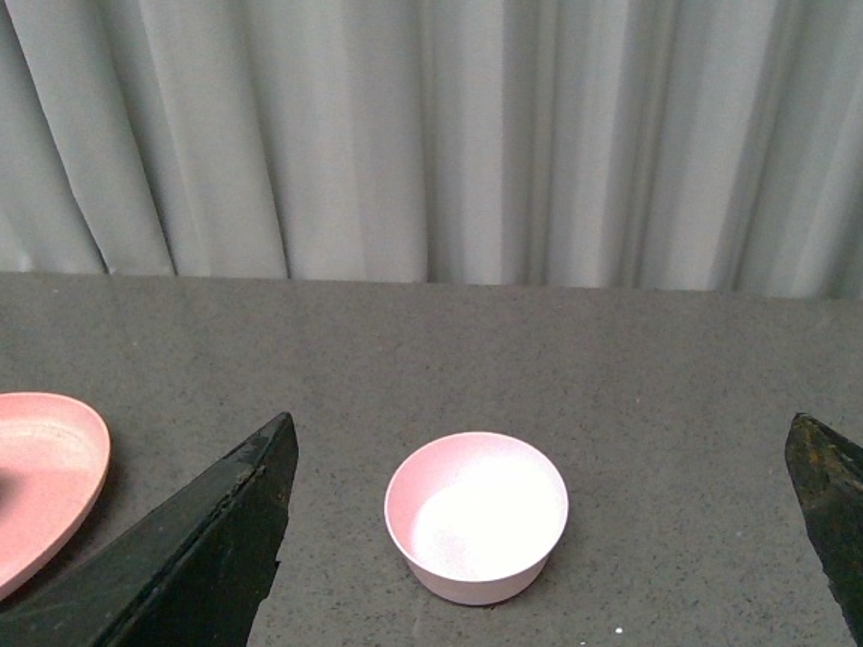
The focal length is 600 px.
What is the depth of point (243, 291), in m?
0.730
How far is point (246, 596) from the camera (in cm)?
8.3
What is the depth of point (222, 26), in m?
0.592
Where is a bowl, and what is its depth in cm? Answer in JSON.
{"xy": [475, 503], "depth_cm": 44.8}
